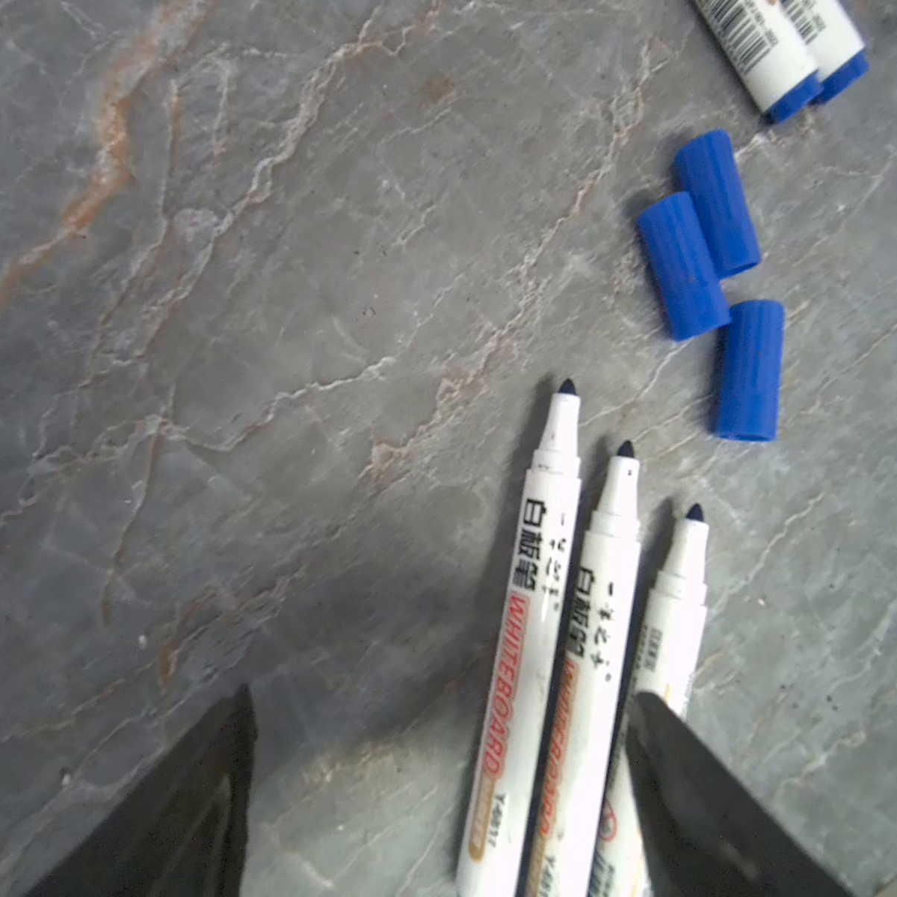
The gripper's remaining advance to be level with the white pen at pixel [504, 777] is 1.3 cm.
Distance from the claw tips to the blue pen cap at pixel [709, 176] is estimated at 14.3 cm.
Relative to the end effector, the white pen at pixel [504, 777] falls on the right.
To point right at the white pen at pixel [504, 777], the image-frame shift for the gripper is down.
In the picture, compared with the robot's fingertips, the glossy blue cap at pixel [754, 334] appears higher.
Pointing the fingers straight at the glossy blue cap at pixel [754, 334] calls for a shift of 8.8 cm to the right and 5.2 cm up.
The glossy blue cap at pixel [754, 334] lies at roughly 13.3 cm from the camera.
